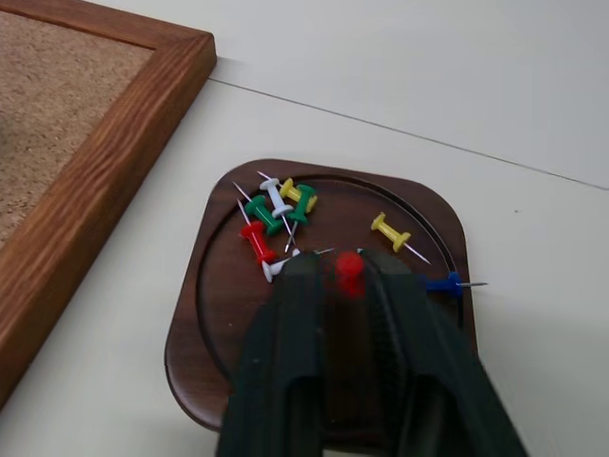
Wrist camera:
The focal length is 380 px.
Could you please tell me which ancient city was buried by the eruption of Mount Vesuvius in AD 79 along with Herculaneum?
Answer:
The city was Pompeii.
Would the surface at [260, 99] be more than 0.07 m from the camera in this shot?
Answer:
yes
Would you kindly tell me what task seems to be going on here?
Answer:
The gripper appears to be picking up a pushpin from the tray, perhaps to put it in the cork board.
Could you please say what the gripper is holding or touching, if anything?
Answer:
A small red object, likely a pushpin
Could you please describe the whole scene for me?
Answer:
A dark wooden tray with rounded corners sits on a white surface, holding pushpins in red, green, yellow, white and blue. Part of a wood-framed cork board is visible at the upper left. A dark gripper reaches in from the bottom of the view, with a small red object at its tips.
